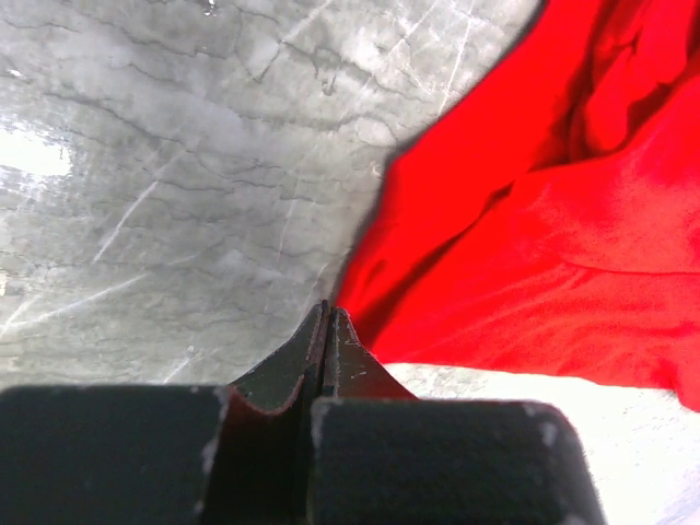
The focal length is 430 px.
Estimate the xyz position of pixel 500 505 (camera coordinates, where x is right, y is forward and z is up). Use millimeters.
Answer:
(10, 29, -16)

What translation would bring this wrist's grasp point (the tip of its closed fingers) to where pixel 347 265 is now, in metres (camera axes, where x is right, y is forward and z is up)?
(0.005, 0.016, 0.018)

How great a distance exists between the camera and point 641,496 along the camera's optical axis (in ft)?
1.790

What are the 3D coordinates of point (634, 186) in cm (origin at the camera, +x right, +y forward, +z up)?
(11.8, 17.4, 3.2)

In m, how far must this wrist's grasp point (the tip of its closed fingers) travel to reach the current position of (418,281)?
0.043

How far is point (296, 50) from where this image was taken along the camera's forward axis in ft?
0.389

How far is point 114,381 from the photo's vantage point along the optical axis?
0.152 metres

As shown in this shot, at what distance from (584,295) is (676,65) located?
0.359ft

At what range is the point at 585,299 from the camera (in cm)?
22.0

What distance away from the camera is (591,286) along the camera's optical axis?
0.215m

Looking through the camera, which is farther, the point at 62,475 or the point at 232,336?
the point at 232,336

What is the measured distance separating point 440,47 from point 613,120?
7.2 cm

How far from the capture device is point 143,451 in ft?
0.102

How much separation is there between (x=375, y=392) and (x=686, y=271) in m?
0.237

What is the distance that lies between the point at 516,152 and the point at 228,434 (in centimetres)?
15.3

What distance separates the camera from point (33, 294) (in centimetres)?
12.6

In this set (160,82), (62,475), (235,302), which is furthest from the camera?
(235,302)

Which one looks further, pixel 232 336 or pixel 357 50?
pixel 232 336

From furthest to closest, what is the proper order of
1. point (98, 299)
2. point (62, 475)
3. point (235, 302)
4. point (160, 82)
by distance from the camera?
point (235, 302) → point (98, 299) → point (160, 82) → point (62, 475)

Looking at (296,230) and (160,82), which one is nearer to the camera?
(160,82)

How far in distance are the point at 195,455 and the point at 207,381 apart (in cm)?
14.7

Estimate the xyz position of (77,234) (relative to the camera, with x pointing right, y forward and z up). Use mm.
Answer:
(-78, 122, 9)

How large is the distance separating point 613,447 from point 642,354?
0.173 metres

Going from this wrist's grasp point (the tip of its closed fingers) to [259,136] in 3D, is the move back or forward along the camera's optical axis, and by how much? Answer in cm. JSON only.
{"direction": "back", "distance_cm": 2.2}

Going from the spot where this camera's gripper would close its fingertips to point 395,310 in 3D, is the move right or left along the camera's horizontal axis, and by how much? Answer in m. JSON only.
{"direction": "right", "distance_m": 0.025}

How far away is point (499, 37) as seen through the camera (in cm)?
14.0

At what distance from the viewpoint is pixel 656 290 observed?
23.7 centimetres
